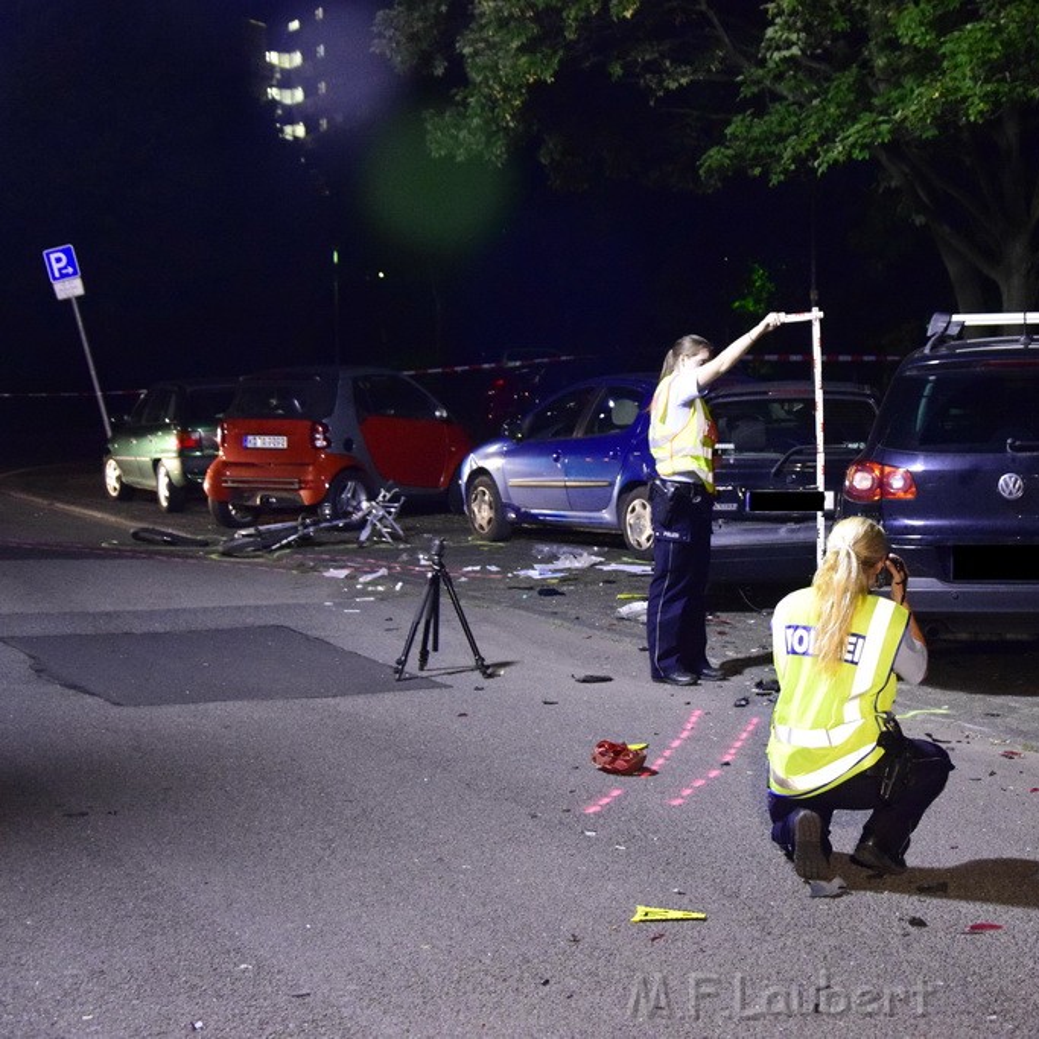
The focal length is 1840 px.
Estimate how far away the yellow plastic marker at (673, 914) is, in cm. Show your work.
Edges: (632, 914), (706, 914)
Real size parallel to the image plane ≈ 22.1 cm
Size in pixels = 706 - 632 = 74 px
Depth = focal length * real size / size in pixels = 1840 * 22.1 / 74 = 549.5 cm
